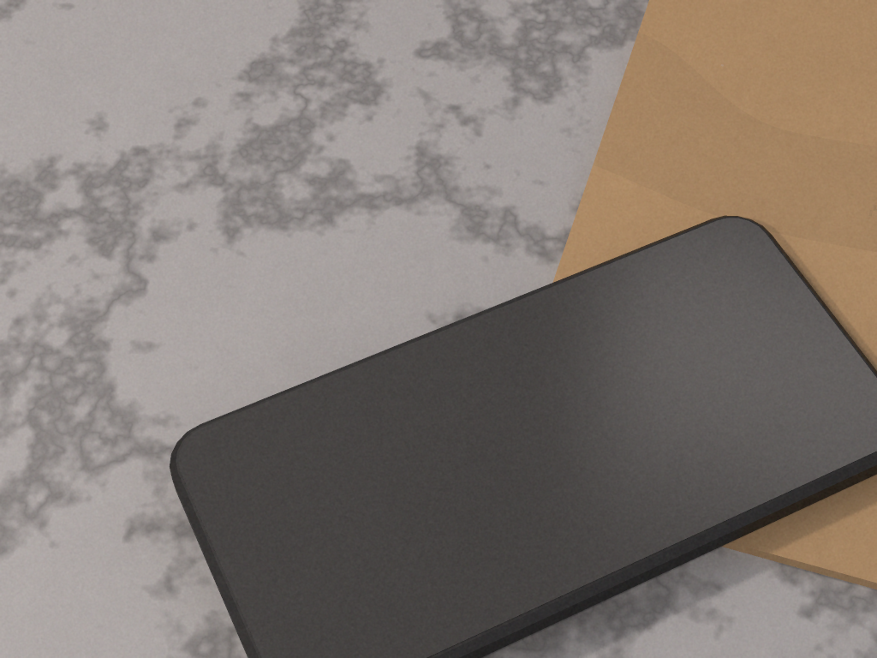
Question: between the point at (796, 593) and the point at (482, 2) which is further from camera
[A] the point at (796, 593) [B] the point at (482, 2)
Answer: B

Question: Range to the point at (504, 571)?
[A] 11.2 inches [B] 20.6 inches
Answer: A

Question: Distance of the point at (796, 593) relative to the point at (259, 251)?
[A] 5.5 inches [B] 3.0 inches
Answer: A

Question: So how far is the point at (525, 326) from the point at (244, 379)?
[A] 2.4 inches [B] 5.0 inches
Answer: A

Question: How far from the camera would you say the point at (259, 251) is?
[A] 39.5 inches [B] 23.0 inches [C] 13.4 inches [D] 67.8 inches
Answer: C

